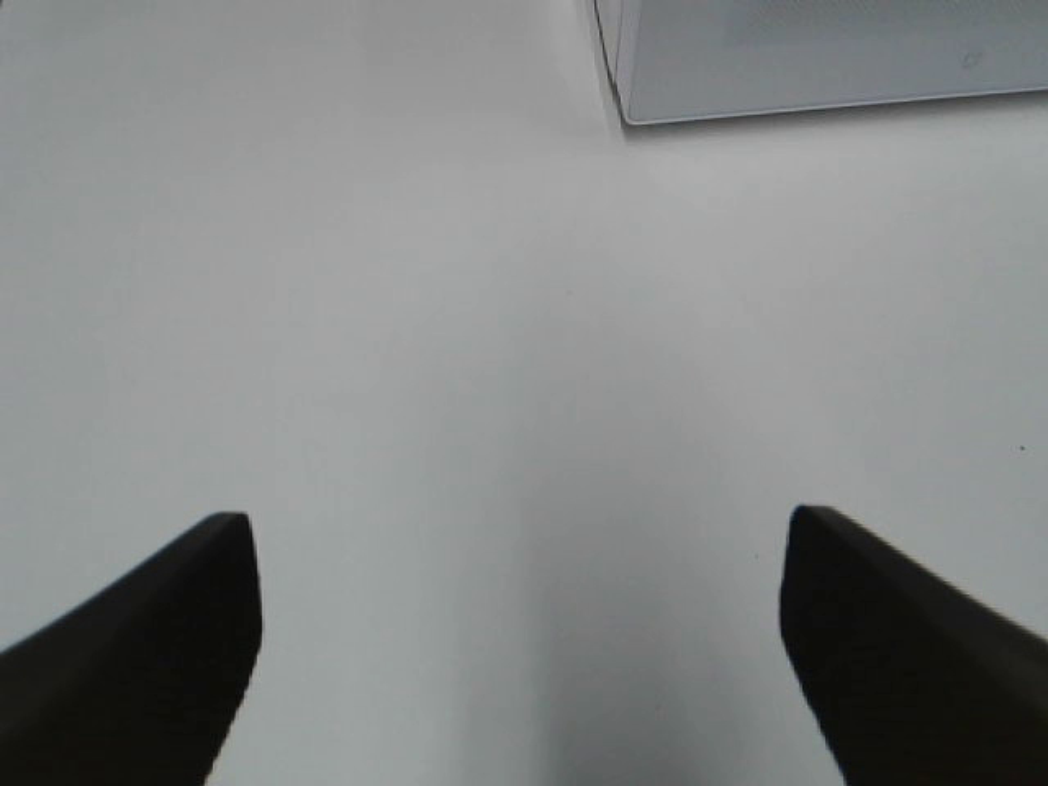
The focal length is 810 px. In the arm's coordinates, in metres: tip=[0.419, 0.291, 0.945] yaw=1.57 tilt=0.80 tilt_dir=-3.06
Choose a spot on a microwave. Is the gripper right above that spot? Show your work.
Microwave: at (685, 58)
Where the gripper would land: (552, 669)
Offset right in the picture: about 0.064 m
Offset up in the picture: about 0.256 m
Picture right, in the arm's axes = (cos(yaw), sin(yaw)) = (cos(1.57), sin(1.57)) = (0.001, 1.000)
Picture up, in the arm's axes = (-sin(yaw), cos(yaw)) = (-1.000, 0.001)
Move = offset right * picture right + offset up * picture up = 0.064 * (0.001, 1.000) + 0.256 * (-1.000, 0.001) = (-0.256, 0.064) m
New position = tip + move = (0.419, 0.291) + (-0.256, 0.064) = (0.163, 0.355) m
Distance to move = sqrt((-0.256)^2 + 0.064^2) = 0.264 m
Lined up (within 0.02 m)? 0.264 >= 0.02, so no
